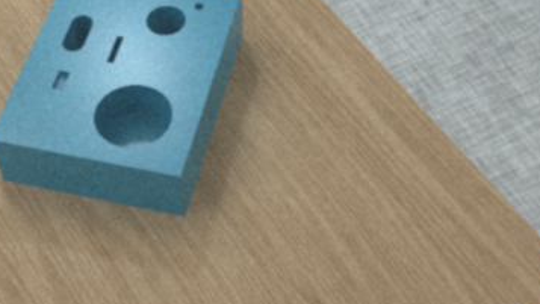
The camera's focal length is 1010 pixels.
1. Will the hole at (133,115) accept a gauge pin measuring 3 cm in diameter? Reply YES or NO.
YES
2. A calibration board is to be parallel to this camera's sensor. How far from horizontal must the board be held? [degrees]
35
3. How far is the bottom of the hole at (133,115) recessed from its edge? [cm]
3
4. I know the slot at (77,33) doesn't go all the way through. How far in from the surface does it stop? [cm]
3
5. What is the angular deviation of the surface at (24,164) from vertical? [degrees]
0
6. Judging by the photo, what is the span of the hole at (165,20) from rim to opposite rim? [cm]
3
